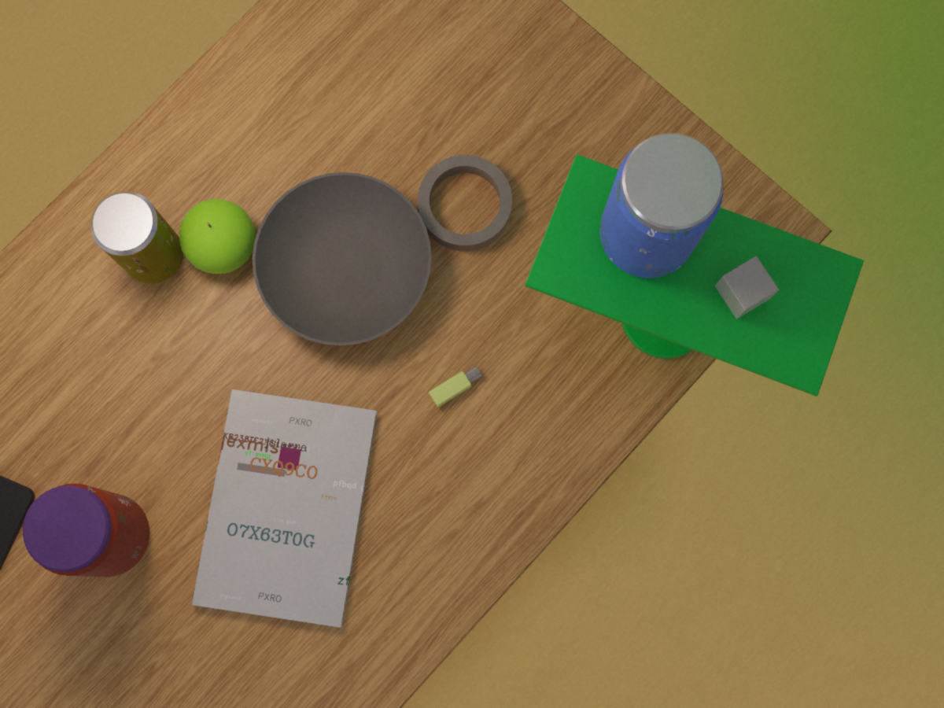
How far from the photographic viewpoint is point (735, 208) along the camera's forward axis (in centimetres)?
135.4

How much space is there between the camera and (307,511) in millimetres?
1282

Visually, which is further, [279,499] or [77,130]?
[77,130]

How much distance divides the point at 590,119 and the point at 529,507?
1.408ft

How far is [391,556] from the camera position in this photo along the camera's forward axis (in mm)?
1285

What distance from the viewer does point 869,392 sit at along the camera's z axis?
6.868ft

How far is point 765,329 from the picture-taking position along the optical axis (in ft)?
3.75

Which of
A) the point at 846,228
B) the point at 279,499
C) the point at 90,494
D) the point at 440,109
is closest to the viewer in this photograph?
the point at 90,494

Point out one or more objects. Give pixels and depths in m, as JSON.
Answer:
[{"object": "plug", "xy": [454, 386], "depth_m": 1.304}, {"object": "block", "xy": [746, 287], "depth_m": 1.112}]

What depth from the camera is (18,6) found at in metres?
2.22

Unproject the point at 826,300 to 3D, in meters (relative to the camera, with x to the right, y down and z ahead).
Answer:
(0.325, -0.049, 1.148)

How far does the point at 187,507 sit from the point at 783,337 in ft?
2.04

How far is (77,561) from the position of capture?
3.741ft

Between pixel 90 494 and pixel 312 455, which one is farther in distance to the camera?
pixel 312 455

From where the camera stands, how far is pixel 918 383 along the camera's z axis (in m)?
2.10

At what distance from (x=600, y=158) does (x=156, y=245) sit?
1.579 feet

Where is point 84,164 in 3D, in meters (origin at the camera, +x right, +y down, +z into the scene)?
(-0.671, -0.329, 2.167)

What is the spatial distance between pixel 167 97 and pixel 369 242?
0.919 feet
